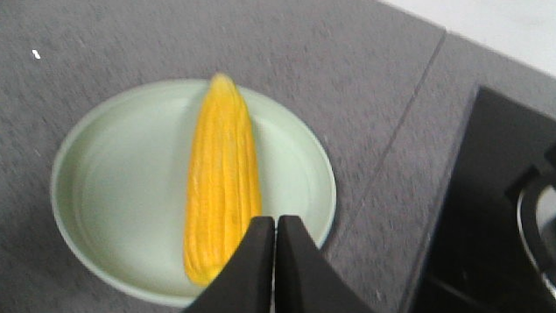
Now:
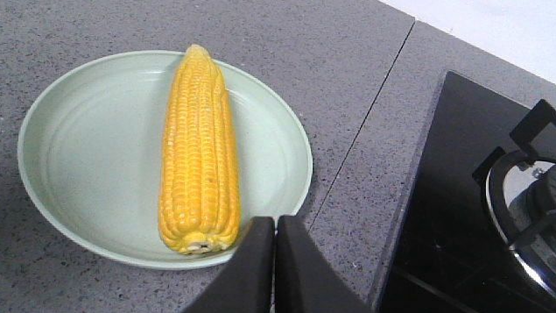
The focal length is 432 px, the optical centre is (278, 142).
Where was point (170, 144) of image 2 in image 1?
[194, 179]
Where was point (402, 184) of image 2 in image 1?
[429, 209]
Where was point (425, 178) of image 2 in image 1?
[453, 203]
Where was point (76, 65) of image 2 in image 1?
[107, 96]
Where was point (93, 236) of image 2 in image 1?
[121, 271]
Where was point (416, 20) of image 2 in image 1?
[447, 31]
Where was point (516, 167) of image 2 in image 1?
[550, 188]
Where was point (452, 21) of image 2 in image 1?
[484, 31]
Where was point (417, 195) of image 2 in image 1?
[445, 222]
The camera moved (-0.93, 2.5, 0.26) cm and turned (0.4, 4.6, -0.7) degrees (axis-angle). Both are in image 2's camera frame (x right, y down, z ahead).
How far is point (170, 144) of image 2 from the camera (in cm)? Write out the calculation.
Match in image 1: (194, 179)
Lens distortion: small
With the camera's turn undone = (194, 179) rotated by (-0.4, -4.6, 0.7) degrees = (157, 182)
Parallax in y = 182 - 144 = 38 px
Pixels from centre = 182 - 142 = 40 px
Depth = (focal length · move down - pixels from centre · move ahead) / parallax = (432 · 2.5 - 40 · 0.26) / 38 = (1080 - 10.4) / 38 = 1069.6 / 38 = 28.1 cm
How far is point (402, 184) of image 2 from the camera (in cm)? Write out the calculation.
Match in image 1: (429, 209)
Lens distortion: small
With the camera's turn undone = (429, 209) rotated by (-0.4, -4.6, 0.7) degrees = (390, 212)
Parallax in y = 212 - 184 = 28 px
Pixels from centre = 212 - 142 = 70 px
Depth = (focal length · move down - pixels from centre · move ahead) / parallax = (432 · 2.5 - 70 · 0.26) / 28 = (1080 - 18.2) / 28 = 1061.8 / 28 = 37.9 cm
